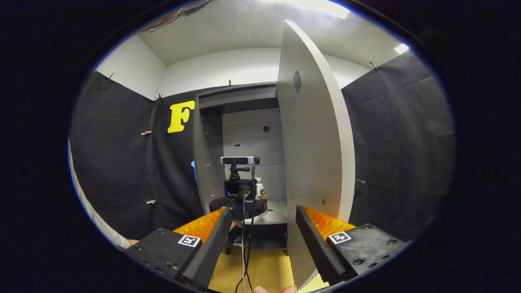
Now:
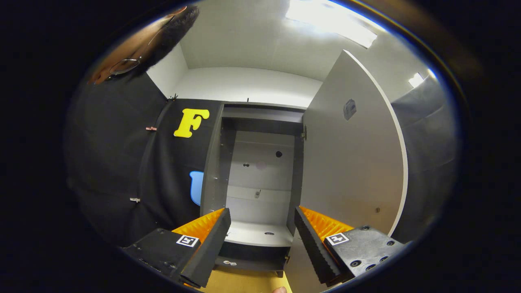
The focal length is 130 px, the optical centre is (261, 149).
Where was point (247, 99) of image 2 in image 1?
[229, 81]
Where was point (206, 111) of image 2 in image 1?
[192, 102]
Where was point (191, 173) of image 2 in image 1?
[192, 163]
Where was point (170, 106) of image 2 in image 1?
[158, 106]
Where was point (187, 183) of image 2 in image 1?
[192, 173]
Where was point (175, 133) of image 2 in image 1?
[168, 130]
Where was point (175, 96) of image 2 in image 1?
[159, 96]
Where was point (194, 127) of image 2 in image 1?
[185, 120]
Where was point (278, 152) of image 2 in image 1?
[265, 127]
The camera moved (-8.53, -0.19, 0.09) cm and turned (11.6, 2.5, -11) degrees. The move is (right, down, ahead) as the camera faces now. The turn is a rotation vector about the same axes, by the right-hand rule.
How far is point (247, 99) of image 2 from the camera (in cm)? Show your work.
Same point in image 1: (229, 81)
Lens distortion: too large to triangulate
Estimated depth ≈ 114.2 cm
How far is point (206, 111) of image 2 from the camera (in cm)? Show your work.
Same point in image 1: (192, 102)
Lens distortion: too large to triangulate
Estimated depth ≈ 98.3 cm
